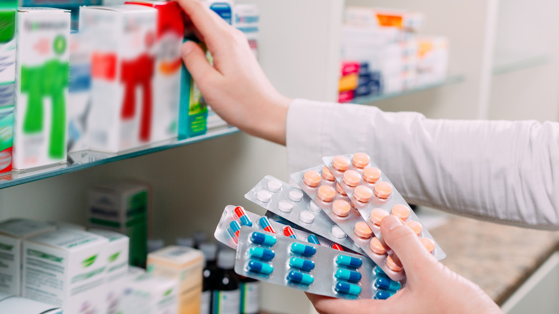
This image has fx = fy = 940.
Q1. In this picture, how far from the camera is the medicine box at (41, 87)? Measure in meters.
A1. ~0.801 m

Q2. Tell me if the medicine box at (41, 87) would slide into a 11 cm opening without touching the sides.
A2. yes

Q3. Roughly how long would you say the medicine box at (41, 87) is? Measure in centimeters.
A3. ~13.5 cm

